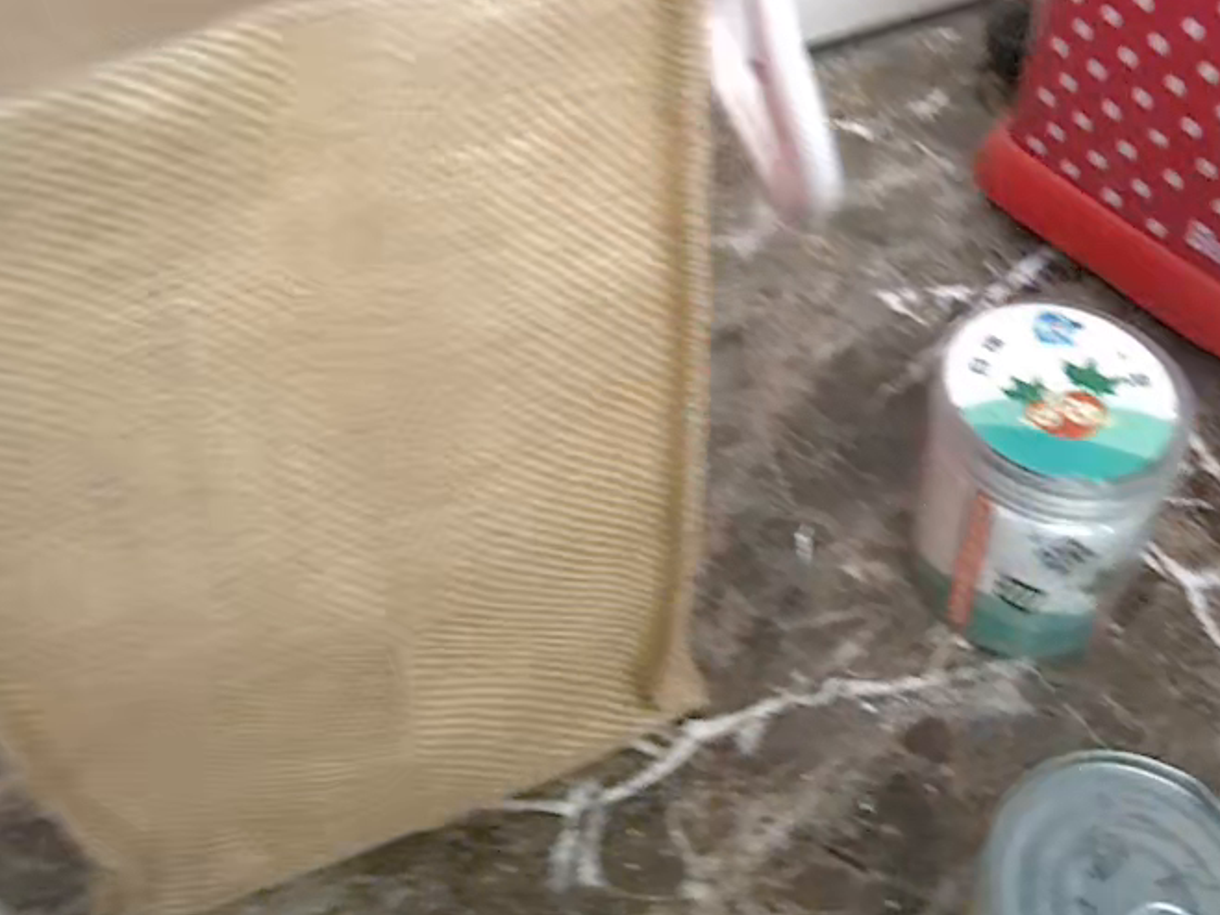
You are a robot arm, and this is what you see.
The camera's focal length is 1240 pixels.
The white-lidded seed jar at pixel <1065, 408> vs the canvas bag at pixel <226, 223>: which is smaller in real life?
the white-lidded seed jar
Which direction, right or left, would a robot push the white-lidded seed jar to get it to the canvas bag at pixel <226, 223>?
left
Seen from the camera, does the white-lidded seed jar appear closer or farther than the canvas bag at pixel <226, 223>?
farther
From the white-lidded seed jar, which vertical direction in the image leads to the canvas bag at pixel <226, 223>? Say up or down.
up
